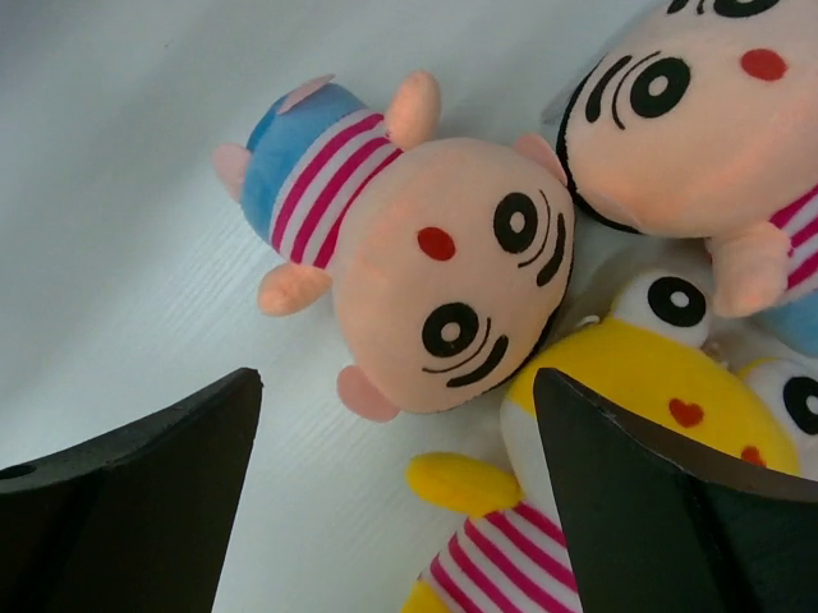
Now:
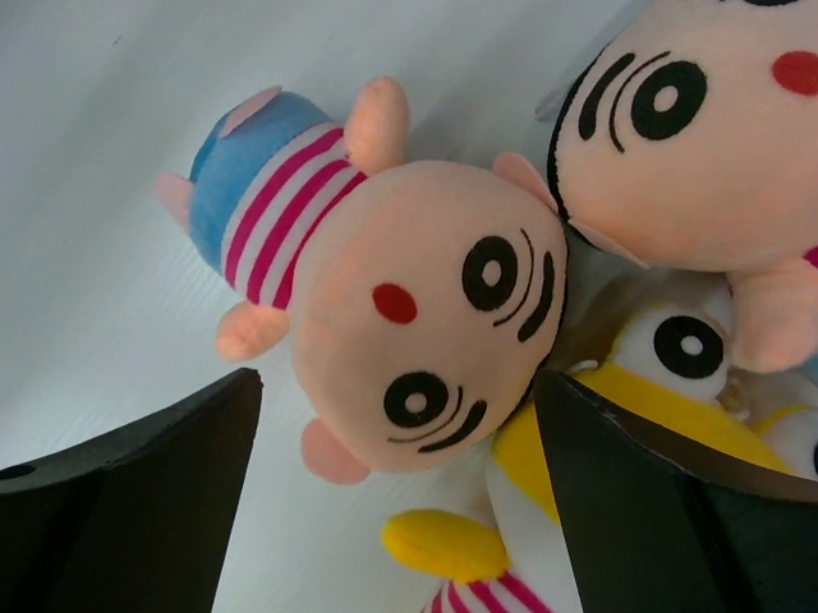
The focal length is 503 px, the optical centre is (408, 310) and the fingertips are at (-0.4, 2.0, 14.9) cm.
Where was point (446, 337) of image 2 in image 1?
[479, 272]
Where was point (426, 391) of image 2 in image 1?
[460, 320]
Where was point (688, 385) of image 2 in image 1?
[678, 332]
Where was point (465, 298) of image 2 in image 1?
[496, 240]
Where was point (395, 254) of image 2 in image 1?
[437, 203]
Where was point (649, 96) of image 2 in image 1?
[645, 84]
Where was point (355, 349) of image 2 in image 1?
[400, 283]
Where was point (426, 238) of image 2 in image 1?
[463, 190]
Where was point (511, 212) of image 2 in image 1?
[532, 177]
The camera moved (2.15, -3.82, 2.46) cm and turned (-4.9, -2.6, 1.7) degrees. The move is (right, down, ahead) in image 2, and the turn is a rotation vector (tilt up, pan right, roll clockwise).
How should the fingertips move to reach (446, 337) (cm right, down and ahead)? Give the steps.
Match in image 1: (479, 272)
Lens distortion: small
With the camera's turn undone = (479, 272) rotated by (4.9, 2.6, -1.7) degrees = (501, 225)
Disparity in y = 225 − 337 = -112 px
Pixels from centre = 225 − 310 = -85 px
Depth = (focal length × move down − pixels from centre × move ahead) / disparity = (503 × (-3.82) − (-85) × 2.46) / (-112) = (-1921.46 − (-209.1)) / (-112) = -1712.36 / (-112) = 15.3 cm
Right of the camera = (x − centre x) × depth / focal length = (446 − 408) × 15.3 / 503 = 1.2 cm
Down from the camera = (y − centre y) × depth / focal length = (337 − 310) × 15.3 / 503 = 0.8 cm
From the fingertips = (right, down, depth) − fingertips = (1.2, 0.8, 15.3) − (-0.4, 2.0, 14.9) = (1.6, -1.2, 0.4) cm
Is that point where the fingertips would close? maybe
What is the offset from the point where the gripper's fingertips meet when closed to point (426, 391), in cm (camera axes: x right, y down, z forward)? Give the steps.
Match in image 1: (460, 320)
Lens distortion: small
With the camera's turn undone = (460, 320) rotated by (4.9, 2.6, -1.7) degrees = (483, 275)
Disparity in y = 275 − 391 = -116 px
Pixels from centre = 275 − 310 = -35 px
Depth = (focal length × move down − pixels from centre × move ahead) / disparity = (503 × (-3.82) − (-35) × 2.46) / (-116) = (-1921.46 − (-86.1)) / (-116) = -1835.36 / (-116) = 15.8 cm
Right of the camera = (x − centre x) × depth / focal length = (426 − 408) × 15.8 / 503 = 0.6 cm
Down from the camera = (y − centre y) × depth / focal length = (391 − 310) × 15.8 / 503 = 2.5 cm
From the fingertips = (right, down, depth) − fingertips = (0.6, 2.5, 15.8) − (-0.4, 2.0, 14.9) = (1.0, 0.5, 0.9) cm
Is that point where the fingertips would close? maybe
